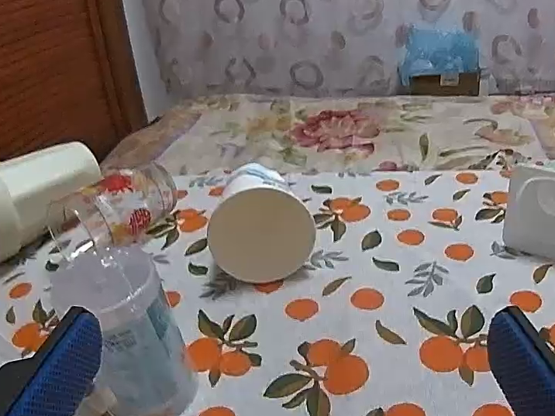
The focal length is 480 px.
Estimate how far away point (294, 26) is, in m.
2.162
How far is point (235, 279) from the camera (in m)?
0.332
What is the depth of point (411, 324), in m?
0.266
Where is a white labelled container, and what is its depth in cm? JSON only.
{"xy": [260, 236], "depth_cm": 31.1}
